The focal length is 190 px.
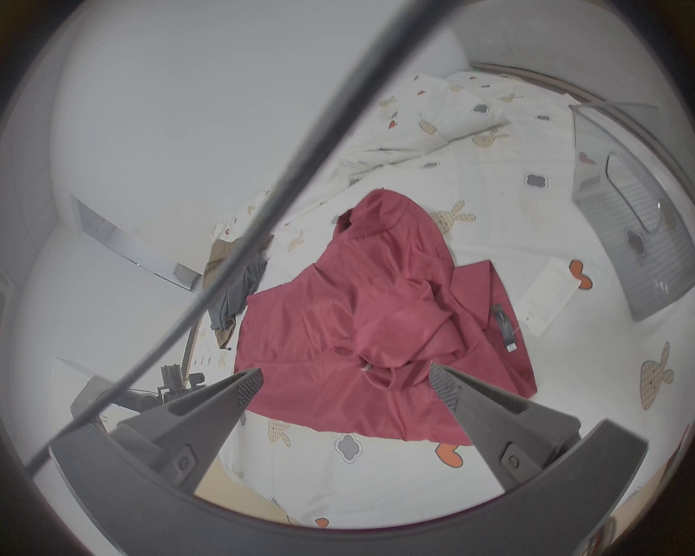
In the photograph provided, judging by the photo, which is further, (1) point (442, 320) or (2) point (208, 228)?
(2) point (208, 228)

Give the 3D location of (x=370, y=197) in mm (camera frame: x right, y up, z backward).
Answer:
(44, 148, -326)

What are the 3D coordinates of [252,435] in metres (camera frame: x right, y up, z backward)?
(-0.228, -0.380, -0.339)

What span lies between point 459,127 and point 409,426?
1.922 feet

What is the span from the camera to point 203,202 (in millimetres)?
1155

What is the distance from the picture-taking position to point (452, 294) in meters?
0.22

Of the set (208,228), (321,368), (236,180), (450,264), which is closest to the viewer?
(450,264)

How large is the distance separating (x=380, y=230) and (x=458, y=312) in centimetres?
18.5

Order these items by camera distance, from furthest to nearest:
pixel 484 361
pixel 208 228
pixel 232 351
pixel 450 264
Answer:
pixel 208 228 > pixel 232 351 > pixel 450 264 > pixel 484 361

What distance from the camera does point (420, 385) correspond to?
20.2cm

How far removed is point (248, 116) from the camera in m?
0.74

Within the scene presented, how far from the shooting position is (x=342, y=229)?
0.36m

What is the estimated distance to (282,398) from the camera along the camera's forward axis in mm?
328

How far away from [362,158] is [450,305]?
48.0cm

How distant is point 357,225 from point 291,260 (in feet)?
1.04

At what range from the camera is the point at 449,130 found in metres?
0.34

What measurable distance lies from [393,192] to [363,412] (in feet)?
1.14

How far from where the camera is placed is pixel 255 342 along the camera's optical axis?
1.558 feet

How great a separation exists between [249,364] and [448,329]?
0.49 meters

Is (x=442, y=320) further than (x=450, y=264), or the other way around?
(x=450, y=264)

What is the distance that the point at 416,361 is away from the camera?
0.639 feet

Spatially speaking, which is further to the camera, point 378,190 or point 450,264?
point 378,190

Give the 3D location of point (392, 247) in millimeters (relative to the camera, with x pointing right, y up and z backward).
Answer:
(76, 51, -305)
